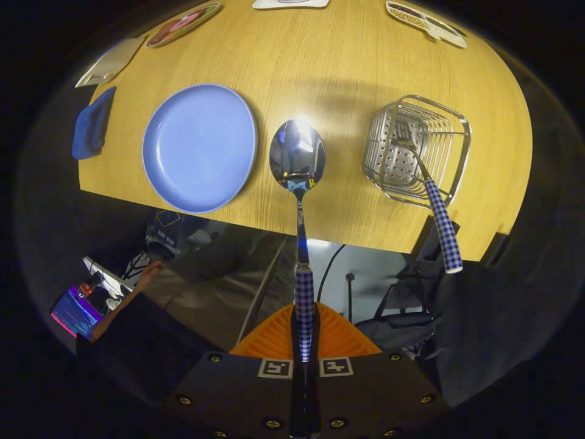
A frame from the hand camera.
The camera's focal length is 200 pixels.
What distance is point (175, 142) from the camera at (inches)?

About 10.1 inches.

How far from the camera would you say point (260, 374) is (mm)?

Point (260, 374) sits about 53 millimeters away.

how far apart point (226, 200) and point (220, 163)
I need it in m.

Straight line: 0.065 meters.

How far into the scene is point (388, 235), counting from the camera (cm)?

27.0 centimeters or so.

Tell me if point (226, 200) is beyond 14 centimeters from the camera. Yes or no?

yes

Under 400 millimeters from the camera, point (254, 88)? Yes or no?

yes

